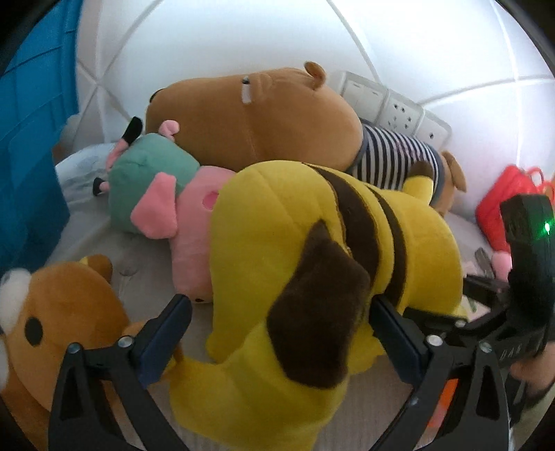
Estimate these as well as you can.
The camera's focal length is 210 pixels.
Question: What's the range from the camera to pixel (131, 343) in inches?
Answer: roughly 2.4 in

Question: What's the range from the camera to pixel (94, 228) in inches?
Answer: roughly 7.2 in

Question: What's the range from the camera to pixel (393, 104) in inches?
Answer: roughly 11.1 in

Question: What's the range from the camera to pixel (171, 328) in inches?
Answer: roughly 3.3 in

Question: What's the range from the camera to pixel (361, 73) in inches?
Answer: roughly 10.1 in

